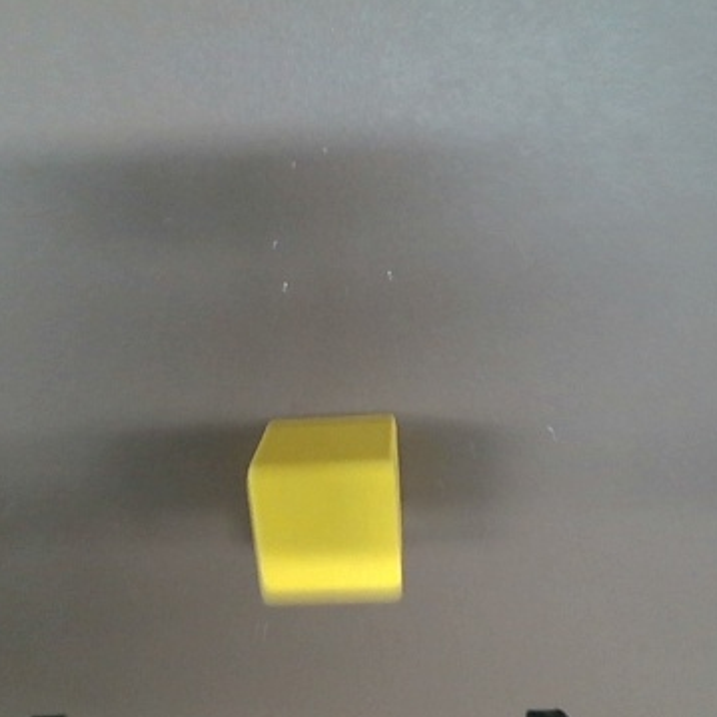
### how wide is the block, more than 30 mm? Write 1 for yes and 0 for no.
1

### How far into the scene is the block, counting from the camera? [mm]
Depth: 267 mm.

